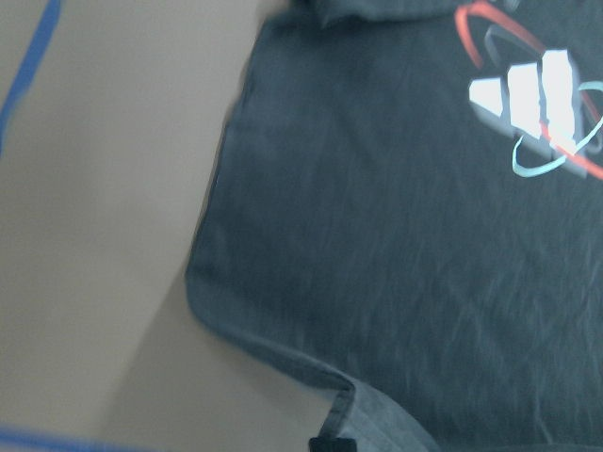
- Tell me the distance from the camera to the point at 274,431. Answer in a sentence.
- It's roughly 322 mm from the lens.
- Find the distance between the point at 301,293 and the camera. Answer in a sentence.
- The point at 301,293 sits about 323 mm away.
- Assess if the point at 513,373 is at a larger distance from the camera than the point at 83,211.
- Yes.
- What's the depth of the point at 474,334 in this frame? Tell me briefly.
- Roughly 356 mm.
